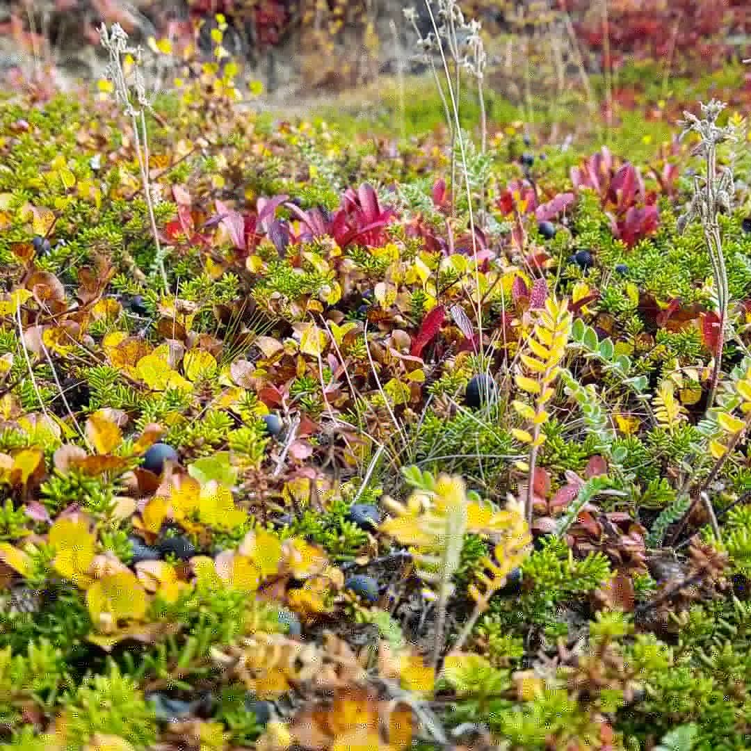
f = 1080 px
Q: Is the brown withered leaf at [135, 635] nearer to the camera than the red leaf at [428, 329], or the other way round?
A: Of the red leaf at [428, 329] and the brown withered leaf at [135, 635], the shallower in depth is the brown withered leaf.
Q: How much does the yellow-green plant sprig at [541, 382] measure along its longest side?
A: The estimated length of the yellow-green plant sprig at [541, 382] is 5.2 cm.
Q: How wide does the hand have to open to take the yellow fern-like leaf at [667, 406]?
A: In reality, the yellow fern-like leaf at [667, 406] is 0.7 cm wide.
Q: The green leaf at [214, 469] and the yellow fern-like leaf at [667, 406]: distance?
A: The estimated distance from the yellow fern-like leaf at [667, 406] to the green leaf at [214, 469] is 12.4 cm.
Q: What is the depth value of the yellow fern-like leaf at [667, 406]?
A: The yellow fern-like leaf at [667, 406] appears at a camera distance of 29.1 cm.
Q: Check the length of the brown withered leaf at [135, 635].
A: The true length of the brown withered leaf at [135, 635], not its pixel size, is 2.0 cm.
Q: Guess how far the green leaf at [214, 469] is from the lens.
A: Along the camera's viewing axis, the green leaf at [214, 469] is 25.3 cm out.
